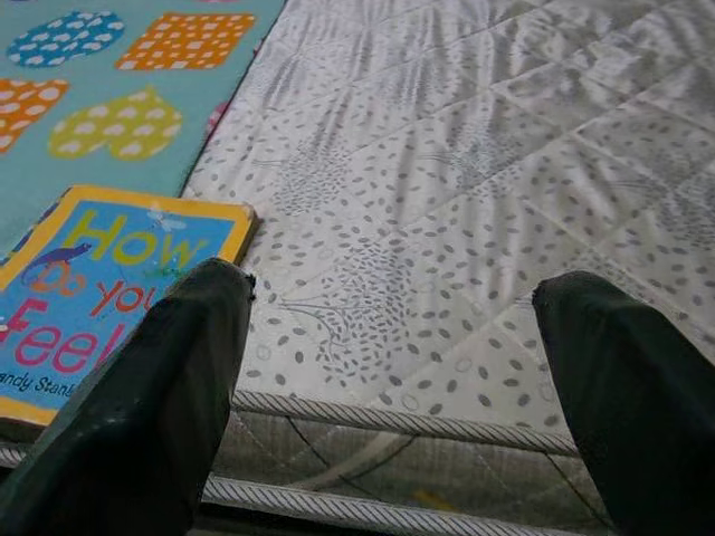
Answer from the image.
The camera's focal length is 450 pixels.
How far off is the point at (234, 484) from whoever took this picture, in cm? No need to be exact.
It's about 30 cm away.
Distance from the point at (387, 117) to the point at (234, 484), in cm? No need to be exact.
Looks like 34 cm.
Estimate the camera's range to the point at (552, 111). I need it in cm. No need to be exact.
Maybe 44 cm.
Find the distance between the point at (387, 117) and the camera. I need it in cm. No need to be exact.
Somewhere near 45 cm.
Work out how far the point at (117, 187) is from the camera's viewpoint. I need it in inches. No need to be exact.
It's 16 in away.
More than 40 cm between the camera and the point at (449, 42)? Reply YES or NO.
YES
